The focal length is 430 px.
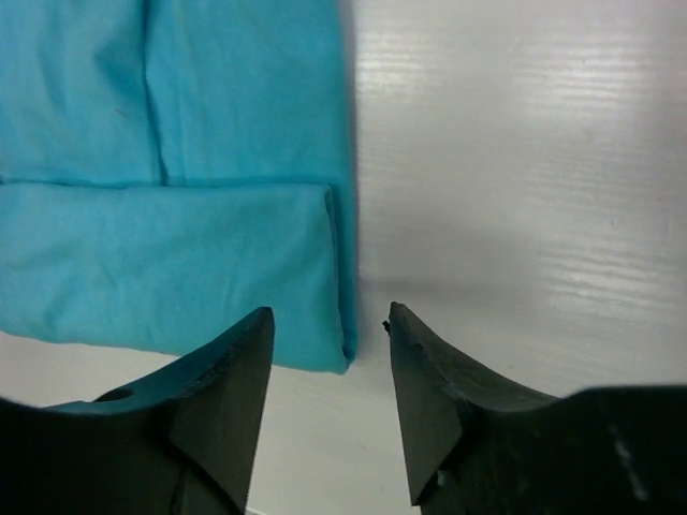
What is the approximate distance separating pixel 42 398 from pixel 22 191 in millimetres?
160

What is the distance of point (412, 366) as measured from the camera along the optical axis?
93 mm

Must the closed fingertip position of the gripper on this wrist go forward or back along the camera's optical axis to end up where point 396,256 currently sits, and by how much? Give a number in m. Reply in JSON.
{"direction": "forward", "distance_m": 0.034}

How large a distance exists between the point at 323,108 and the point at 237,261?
0.244 ft

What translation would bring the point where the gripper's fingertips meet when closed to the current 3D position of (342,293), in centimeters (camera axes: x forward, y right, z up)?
(4.1, 0.4, 0.5)

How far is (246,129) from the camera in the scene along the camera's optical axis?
177 mm

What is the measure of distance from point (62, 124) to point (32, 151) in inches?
1.06

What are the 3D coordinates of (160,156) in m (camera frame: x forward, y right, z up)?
(0.195, -0.085, 0.048)

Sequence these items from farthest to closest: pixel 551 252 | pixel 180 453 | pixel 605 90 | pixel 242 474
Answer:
1. pixel 551 252
2. pixel 605 90
3. pixel 242 474
4. pixel 180 453

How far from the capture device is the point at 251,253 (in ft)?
0.605

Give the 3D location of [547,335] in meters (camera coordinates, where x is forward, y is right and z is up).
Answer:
(0.174, 0.084, -0.031)

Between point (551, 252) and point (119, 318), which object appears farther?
point (119, 318)

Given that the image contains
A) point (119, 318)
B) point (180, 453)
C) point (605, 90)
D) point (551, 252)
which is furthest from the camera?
point (119, 318)

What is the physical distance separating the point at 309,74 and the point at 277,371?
144mm

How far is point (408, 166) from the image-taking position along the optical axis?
0.169 m

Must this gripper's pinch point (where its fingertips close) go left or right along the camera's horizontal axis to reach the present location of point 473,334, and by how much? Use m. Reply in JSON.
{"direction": "right", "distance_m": 0.061}

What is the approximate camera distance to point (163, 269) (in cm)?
19.7

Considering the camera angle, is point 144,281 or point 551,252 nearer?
point 551,252

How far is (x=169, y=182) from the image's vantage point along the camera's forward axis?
0.199 meters

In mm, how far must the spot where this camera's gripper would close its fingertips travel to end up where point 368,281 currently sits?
45

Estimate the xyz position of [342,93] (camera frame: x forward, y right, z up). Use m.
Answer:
(0.164, -0.001, 0.065)

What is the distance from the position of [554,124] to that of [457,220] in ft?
0.158

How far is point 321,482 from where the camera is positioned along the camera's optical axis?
0.239 m

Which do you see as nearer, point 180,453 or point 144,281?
point 180,453

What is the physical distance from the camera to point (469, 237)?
17.1 cm

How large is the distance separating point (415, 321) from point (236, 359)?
55mm

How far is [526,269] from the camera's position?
169 mm
